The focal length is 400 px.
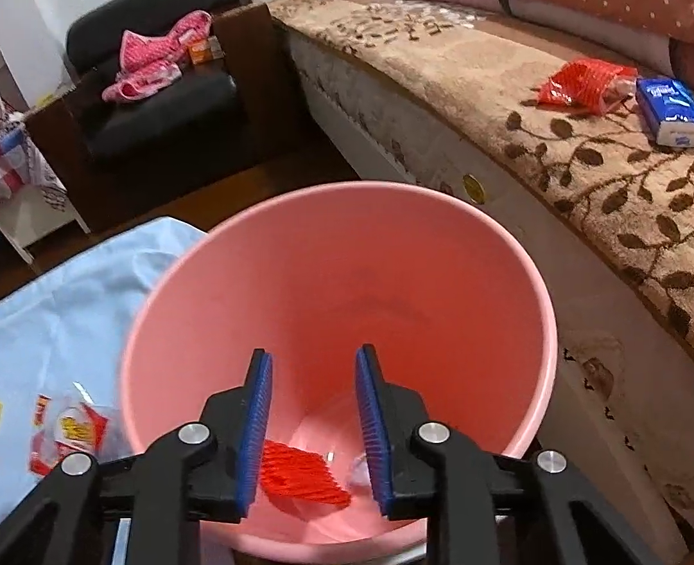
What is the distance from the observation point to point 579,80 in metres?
0.28

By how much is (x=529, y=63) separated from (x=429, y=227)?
0.986ft

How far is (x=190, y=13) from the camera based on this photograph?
1.22 m

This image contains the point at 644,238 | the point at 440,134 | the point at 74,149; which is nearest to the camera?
the point at 644,238

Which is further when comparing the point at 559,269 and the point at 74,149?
the point at 74,149

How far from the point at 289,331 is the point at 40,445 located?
0.21m

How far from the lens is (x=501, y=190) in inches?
15.17

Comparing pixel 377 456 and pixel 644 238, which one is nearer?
pixel 377 456

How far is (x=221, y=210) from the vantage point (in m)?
1.21

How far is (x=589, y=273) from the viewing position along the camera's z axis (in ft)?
0.95

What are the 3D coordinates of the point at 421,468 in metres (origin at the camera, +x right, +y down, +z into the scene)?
(0.016, 0.038, 0.074)

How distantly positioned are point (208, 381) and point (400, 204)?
177 millimetres

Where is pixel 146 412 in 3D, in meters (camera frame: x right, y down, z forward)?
(-0.101, 0.069, 0.177)

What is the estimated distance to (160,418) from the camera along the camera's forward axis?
0.608 ft

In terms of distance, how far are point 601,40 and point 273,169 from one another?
1.11 m

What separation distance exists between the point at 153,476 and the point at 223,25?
126.9cm

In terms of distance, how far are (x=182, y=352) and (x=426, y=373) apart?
204 mm

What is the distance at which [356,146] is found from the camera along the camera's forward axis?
35.05 inches

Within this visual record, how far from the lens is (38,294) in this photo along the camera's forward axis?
29.9cm

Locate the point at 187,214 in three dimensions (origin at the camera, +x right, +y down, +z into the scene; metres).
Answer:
(-0.535, -0.227, 1.245)

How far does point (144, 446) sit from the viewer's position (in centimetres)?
15.3

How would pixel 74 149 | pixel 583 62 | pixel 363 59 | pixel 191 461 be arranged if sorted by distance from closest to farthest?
pixel 191 461 → pixel 583 62 → pixel 363 59 → pixel 74 149

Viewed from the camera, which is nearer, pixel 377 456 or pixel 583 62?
pixel 377 456
